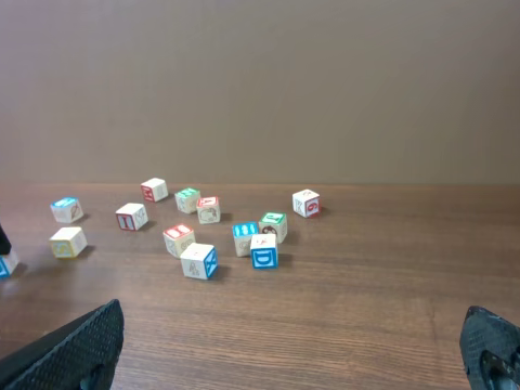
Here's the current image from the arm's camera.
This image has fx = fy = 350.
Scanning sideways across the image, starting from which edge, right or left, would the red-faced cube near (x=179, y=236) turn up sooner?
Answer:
left
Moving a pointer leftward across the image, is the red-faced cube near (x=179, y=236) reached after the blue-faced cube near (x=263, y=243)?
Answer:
yes
